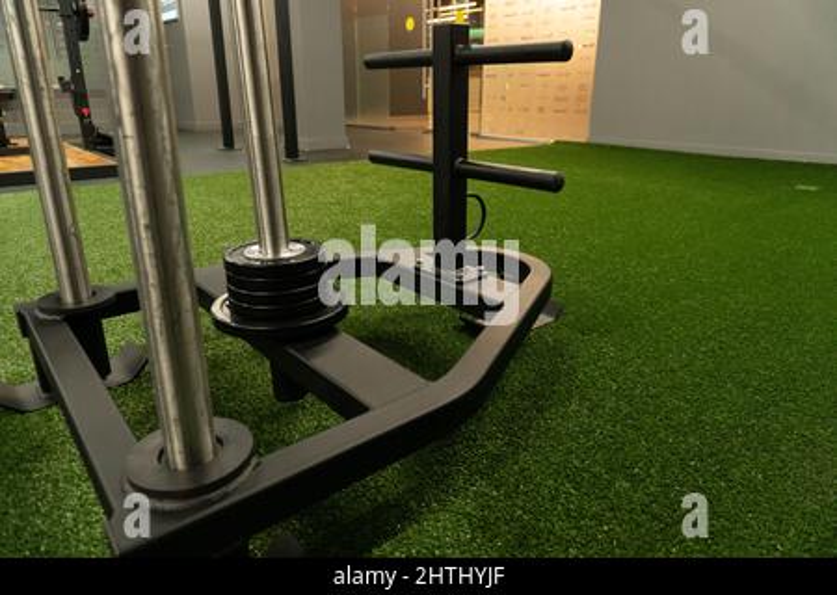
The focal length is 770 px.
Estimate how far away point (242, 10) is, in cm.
118.1
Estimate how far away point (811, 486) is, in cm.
126.4
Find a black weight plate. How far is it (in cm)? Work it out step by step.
Pixel: (278, 326)
Endpoints: (216, 324), (345, 317)
Span in pixels = sqrt((345 - 216)^2 + (324 - 317)^2) = 129 px
True span: about 22.2 cm
Distance from the camera = focal length * true span / span in pixels = 770 * 22.2 / 129 = 132.5 cm
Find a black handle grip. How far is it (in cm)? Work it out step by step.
Pixel: (477, 56)
Endpoints: (363, 62), (573, 51)
Span in pixels = sqrt((573 - 363)^2 + (62 - 51)^2) = 210 px
True span: about 42.9 cm
Distance from the camera = focal length * true span / span in pixels = 770 * 42.9 / 210 = 157.3 cm
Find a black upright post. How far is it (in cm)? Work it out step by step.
Pixel: (451, 132)
Endpoints: (451, 25), (451, 240)
Span in pixels = 240 - 25 = 215 px
True span: about 47.8 cm
Distance from the camera = focal length * true span / span in pixels = 770 * 47.8 / 215 = 171.2 cm
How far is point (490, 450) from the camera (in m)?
1.346
